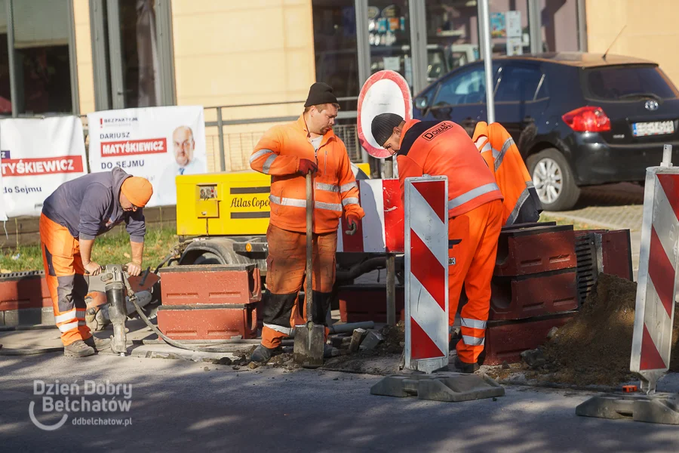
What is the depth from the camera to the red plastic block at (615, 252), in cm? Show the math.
Edges: (615, 229), (619, 277)
Actual size across the line of sight ≈ 36.3 cm
Size in pixels = sqrt((619 - 615)^2 + (277 - 229)^2) = 48 px
Focal length ≈ 1620 px
Distance from the camera = focal length * actual size / size in pixels = 1620 * 36.3 / 48 = 1225.1 cm
